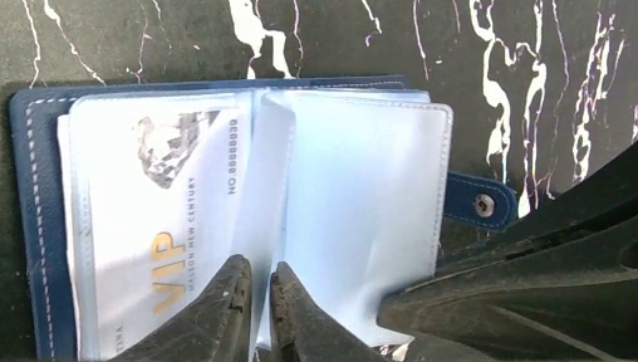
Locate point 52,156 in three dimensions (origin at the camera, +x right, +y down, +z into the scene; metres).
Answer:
(-0.073, -0.007, 0.142)

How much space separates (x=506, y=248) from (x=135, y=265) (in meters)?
0.115

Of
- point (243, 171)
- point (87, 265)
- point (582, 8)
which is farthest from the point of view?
point (582, 8)

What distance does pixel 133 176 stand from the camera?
0.516ft

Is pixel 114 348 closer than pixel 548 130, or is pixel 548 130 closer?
pixel 114 348

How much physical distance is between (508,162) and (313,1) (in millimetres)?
173

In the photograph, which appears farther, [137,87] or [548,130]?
[548,130]

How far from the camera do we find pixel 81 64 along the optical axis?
14.5 centimetres

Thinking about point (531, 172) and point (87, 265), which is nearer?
point (87, 265)

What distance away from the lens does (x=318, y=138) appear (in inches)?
7.20

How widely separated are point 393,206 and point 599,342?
7.3 centimetres

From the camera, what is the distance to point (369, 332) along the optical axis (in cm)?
19.2

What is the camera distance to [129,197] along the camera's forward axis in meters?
0.158

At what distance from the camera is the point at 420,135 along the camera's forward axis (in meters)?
0.182

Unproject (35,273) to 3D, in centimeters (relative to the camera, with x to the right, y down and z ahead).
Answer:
(-8.0, 2.6, 14.5)

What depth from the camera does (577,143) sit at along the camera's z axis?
380 mm

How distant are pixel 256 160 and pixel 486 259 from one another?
80mm

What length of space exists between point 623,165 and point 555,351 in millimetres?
62

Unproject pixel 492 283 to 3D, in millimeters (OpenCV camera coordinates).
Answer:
(52, 31, 168)

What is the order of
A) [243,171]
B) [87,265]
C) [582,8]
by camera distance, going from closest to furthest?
[87,265] → [243,171] → [582,8]

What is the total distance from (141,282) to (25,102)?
6.4cm

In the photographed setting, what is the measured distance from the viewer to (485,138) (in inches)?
11.79

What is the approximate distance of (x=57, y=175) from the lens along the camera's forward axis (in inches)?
5.66
